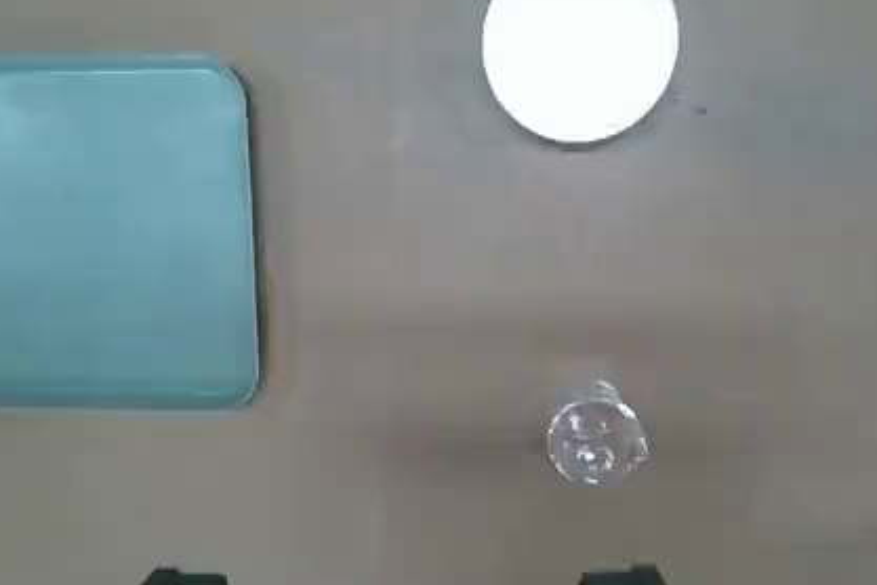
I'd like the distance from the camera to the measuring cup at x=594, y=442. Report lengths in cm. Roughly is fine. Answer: The measuring cup at x=594, y=442 sits about 59 cm away.
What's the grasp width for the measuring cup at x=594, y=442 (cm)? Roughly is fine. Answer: I'd put it at 7 cm.
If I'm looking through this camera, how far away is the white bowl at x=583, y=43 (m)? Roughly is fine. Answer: Depth: 0.51 m.
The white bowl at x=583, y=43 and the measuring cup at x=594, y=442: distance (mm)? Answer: About 275 mm, straight-line.
